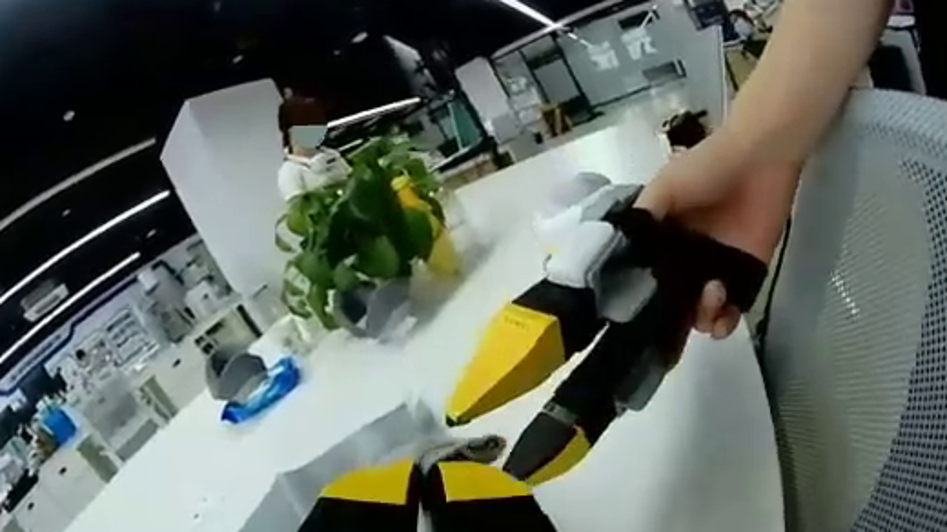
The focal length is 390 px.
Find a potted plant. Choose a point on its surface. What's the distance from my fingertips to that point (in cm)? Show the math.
Where the fingertips would meet: pixel (431, 430), depth ~ 12.4 cm
Potted plant: pixel (354, 235), depth ~ 64.4 cm
Forward = object depth - fingertip depth = 64.4 - 12.4 = 52.0 cm
Right of the fingertips ~ -14.3 cm
Down from the fingertips ~ -12.9 cm
Straight-line distance = sqrt(forward**2 + right**2 + down**2) = sqrt(52.0**2 + (-14.3)**2 + (-12.9)**2) = 55.5 cm
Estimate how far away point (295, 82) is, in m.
3.890
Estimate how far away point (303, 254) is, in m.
0.686
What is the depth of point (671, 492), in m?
0.175
